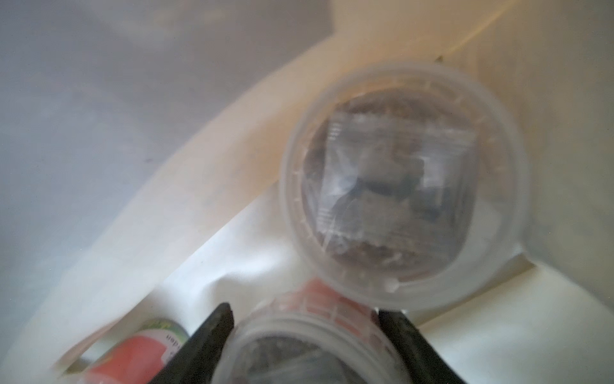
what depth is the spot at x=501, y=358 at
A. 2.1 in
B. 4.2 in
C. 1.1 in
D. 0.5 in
B

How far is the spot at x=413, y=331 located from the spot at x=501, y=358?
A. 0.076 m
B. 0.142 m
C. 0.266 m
A

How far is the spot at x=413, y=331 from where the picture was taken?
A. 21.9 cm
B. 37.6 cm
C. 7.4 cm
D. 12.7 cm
C

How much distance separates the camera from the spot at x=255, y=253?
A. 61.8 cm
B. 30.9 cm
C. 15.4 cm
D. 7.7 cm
C

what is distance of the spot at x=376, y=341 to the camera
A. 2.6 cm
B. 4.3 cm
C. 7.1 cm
C

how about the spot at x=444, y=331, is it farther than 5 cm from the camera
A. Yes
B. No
A

